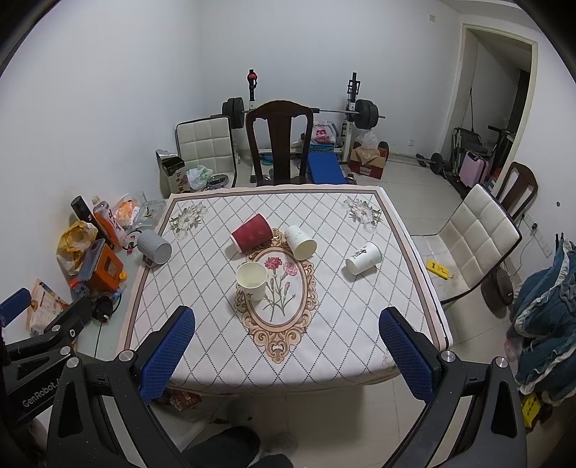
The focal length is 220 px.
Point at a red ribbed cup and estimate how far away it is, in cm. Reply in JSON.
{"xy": [251, 232], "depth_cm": 62.0}
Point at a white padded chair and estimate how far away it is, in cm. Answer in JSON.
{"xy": [475, 241], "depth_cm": 82.4}
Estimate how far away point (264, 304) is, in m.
0.545
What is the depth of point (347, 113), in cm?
191.5
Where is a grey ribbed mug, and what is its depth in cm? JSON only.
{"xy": [155, 247], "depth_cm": 57.4}
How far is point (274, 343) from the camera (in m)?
0.479
